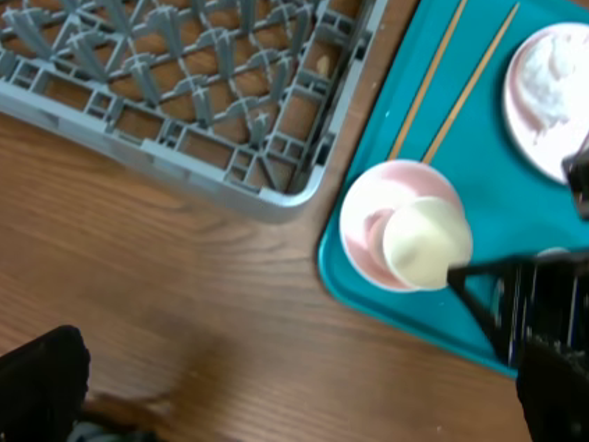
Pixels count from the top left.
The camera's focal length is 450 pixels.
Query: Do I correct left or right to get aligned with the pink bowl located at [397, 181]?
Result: Right.
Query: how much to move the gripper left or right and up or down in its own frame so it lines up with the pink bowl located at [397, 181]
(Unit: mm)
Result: You'd move 86 mm to the right and 105 mm down.
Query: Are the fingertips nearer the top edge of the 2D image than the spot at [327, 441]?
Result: Yes.
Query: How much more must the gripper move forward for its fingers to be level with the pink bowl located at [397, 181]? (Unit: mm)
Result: Estimated 312 mm.
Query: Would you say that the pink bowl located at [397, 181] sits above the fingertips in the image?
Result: Yes.
